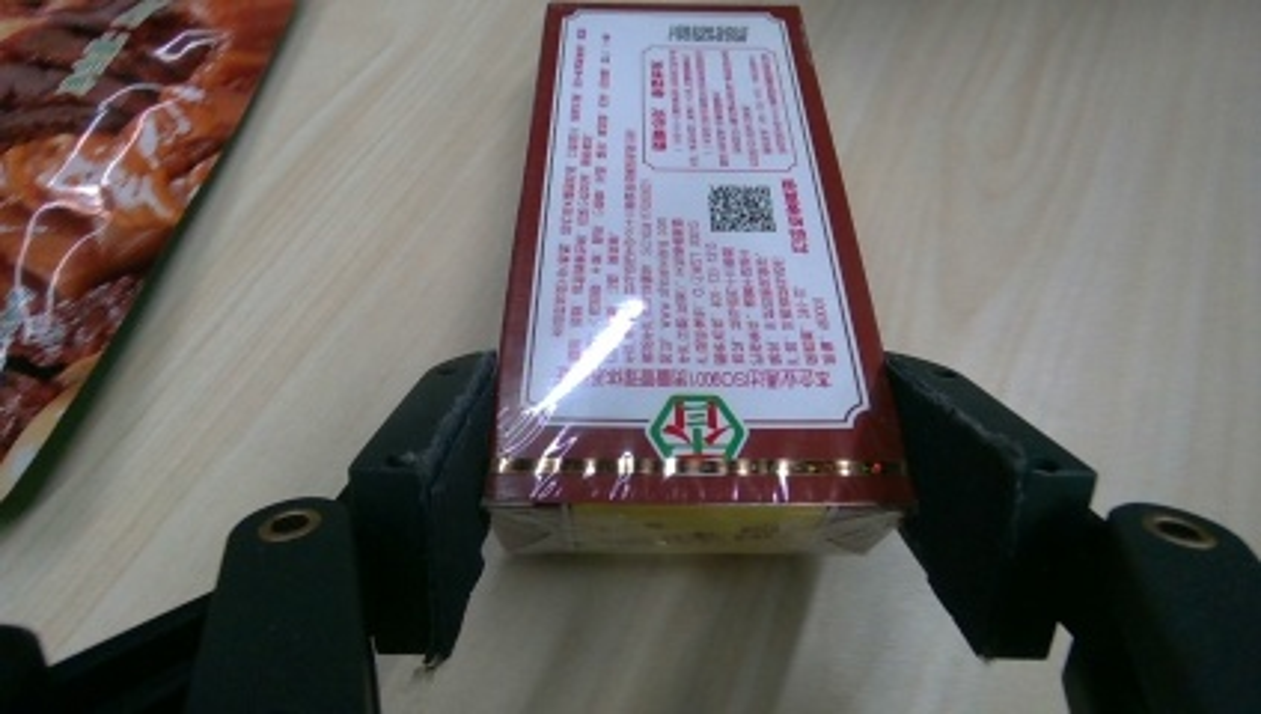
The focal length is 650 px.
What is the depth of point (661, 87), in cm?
11.7
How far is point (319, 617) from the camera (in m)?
0.054
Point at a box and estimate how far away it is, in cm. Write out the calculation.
Location: (685, 254)
Edge pixels: (510, 279), (864, 276)
Apparent size = √((864 - 510)² + (279 - 276)²) = 354 px
True size ≈ 4.9 cm
Depth = focal length × true size / apparent size = 650 × 4.9 / 354 = 9.0 cm
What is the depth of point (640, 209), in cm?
9.7
